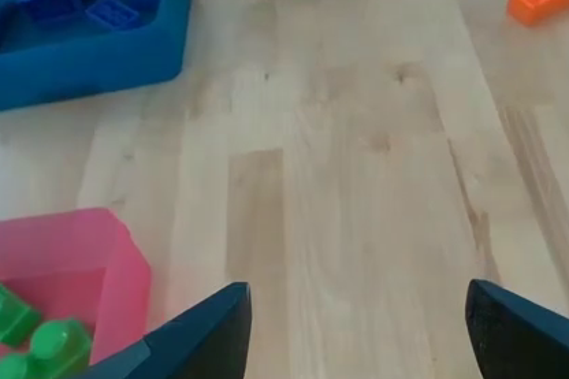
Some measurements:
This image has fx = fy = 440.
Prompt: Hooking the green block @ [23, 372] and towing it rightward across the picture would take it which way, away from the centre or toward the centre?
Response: Toward the centre.

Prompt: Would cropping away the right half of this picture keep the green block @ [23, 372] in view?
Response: Yes.

